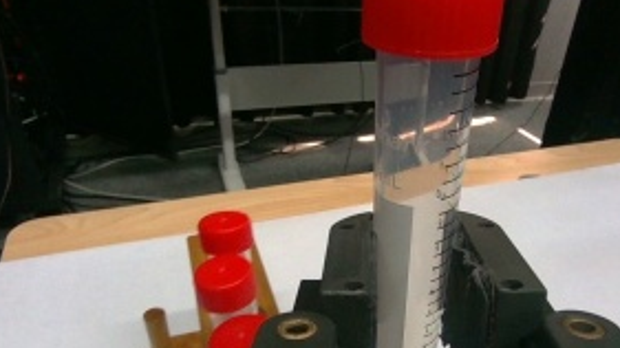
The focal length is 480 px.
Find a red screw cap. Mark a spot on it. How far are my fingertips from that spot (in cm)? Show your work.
Where the fingertips would meet: pixel (407, 270), depth ≈ 11.4 cm
Red screw cap: pixel (223, 227), depth ≈ 18.5 cm
Forward = object depth − fingertip depth = 18.5 − 11.4 = 7.1 cm
Right of the fingertips ≈ -6.4 cm
Down from the fingertips ≈ -1.2 cm
Straight-line distance = √(forward² + right² + down²) = √(7.1² + (-6.4)² + (-1.2)²) = 9.6 cm
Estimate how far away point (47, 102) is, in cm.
169.5
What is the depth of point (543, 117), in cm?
249.8
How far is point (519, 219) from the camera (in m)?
0.465
